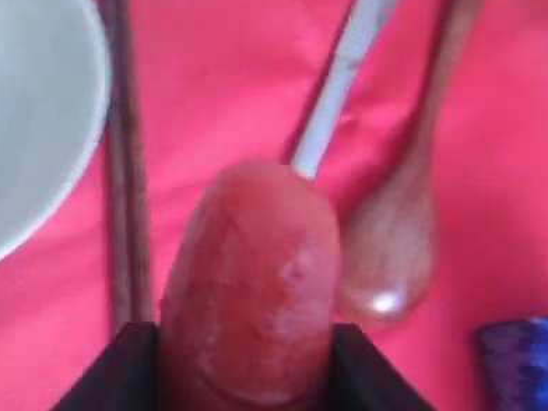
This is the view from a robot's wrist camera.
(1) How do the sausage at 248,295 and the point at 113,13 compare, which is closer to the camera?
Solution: sausage at 248,295
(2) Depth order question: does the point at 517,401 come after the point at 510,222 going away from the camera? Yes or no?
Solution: No.
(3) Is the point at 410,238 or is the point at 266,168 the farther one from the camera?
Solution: point at 410,238
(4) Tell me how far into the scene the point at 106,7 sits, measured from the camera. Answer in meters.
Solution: 0.266
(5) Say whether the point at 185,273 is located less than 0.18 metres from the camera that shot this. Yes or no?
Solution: Yes.
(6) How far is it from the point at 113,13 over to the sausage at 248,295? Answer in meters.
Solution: 0.200
